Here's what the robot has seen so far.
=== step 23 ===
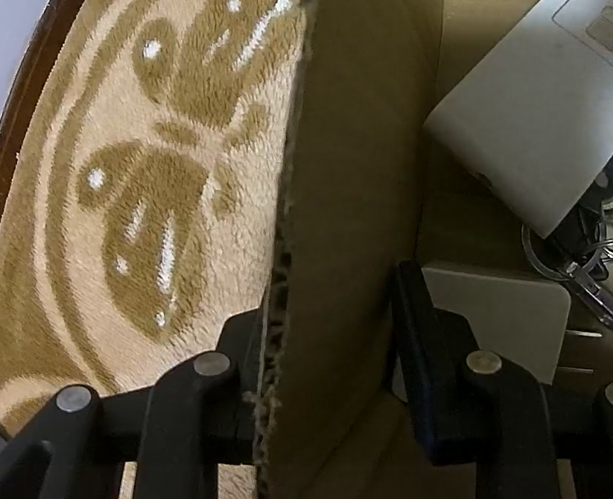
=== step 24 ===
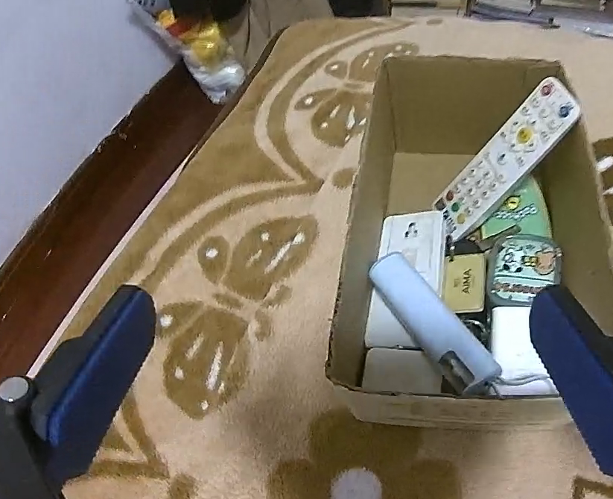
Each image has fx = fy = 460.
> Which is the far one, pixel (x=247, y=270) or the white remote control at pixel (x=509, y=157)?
Pixel (x=247, y=270).
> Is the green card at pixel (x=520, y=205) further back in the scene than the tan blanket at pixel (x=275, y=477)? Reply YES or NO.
YES.
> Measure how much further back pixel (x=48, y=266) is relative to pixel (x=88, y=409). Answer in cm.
99.1 cm.
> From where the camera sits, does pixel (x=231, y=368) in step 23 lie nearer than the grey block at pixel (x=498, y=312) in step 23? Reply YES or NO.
YES.
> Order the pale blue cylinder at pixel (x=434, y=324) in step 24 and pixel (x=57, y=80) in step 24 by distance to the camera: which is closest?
The pale blue cylinder at pixel (x=434, y=324) in step 24.
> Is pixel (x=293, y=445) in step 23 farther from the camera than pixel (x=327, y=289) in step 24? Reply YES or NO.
NO.
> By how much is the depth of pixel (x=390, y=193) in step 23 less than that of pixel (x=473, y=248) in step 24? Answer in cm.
21.5 cm.
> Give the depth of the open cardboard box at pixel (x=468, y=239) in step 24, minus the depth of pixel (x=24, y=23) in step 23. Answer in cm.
-42.7 cm.
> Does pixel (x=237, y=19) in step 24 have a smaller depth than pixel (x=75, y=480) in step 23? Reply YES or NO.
NO.
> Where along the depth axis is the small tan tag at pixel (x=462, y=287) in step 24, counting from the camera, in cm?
30.7 cm.
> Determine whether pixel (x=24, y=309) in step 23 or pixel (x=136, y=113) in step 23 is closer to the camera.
Pixel (x=136, y=113) in step 23.
